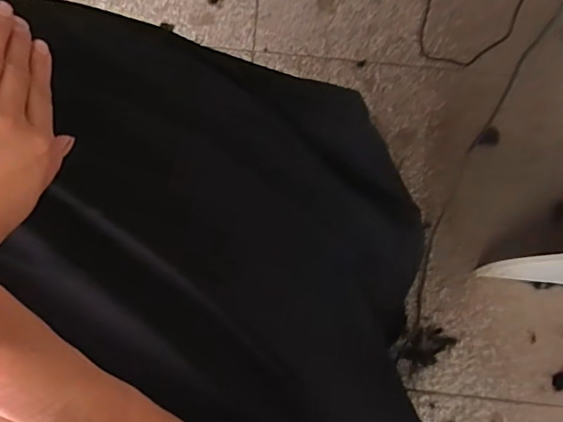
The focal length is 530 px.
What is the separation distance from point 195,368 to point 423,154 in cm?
115.6

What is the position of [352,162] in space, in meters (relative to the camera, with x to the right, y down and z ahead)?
(0.098, -0.066, 0.765)

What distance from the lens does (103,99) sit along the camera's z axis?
623 mm

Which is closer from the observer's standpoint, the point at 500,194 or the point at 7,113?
the point at 7,113

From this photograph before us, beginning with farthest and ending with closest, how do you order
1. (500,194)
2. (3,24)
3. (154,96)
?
(500,194) → (154,96) → (3,24)

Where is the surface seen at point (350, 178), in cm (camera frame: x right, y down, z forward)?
(9.4, -4.2, 75.0)

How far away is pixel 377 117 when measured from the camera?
1.515 m

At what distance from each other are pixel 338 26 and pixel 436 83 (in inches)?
12.87

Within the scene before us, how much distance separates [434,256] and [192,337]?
3.297 feet

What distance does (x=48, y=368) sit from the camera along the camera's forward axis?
0.738ft

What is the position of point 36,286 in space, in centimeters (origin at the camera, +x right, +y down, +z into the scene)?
(-18.4, 5.7, 38.8)

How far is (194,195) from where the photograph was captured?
0.621 m

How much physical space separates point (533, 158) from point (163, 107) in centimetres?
114.3

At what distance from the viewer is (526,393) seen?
127.3 centimetres

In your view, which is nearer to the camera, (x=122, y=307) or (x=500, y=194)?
(x=122, y=307)

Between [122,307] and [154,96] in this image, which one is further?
[154,96]

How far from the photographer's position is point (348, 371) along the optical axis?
0.675 m

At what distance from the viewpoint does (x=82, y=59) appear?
2.021 feet

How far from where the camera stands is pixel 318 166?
0.726 meters

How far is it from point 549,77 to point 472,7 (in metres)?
0.327

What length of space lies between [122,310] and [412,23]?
144.4 cm

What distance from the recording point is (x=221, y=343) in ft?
1.547

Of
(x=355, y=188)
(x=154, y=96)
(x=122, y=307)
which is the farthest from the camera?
(x=355, y=188)
